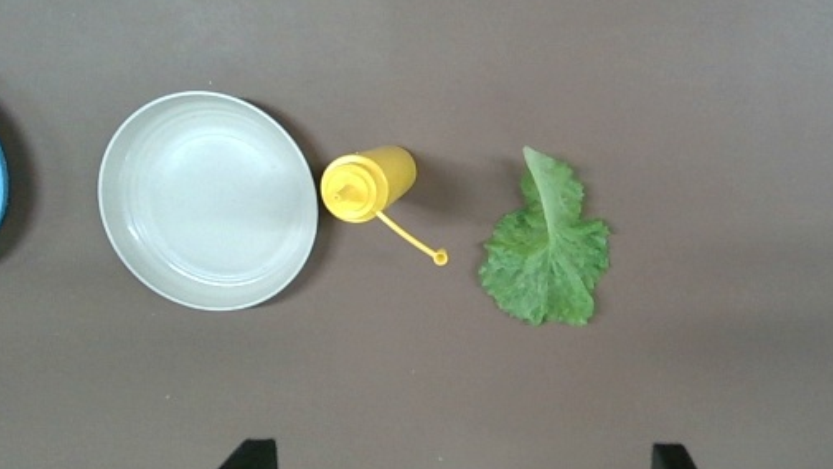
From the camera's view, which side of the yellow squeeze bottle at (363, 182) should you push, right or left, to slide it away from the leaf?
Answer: right
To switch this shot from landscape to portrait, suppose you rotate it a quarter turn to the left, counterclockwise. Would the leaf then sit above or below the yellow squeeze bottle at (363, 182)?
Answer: above
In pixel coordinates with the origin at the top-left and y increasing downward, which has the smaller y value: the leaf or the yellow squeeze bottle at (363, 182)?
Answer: the yellow squeeze bottle
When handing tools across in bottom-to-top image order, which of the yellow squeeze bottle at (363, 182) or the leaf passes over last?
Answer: the yellow squeeze bottle
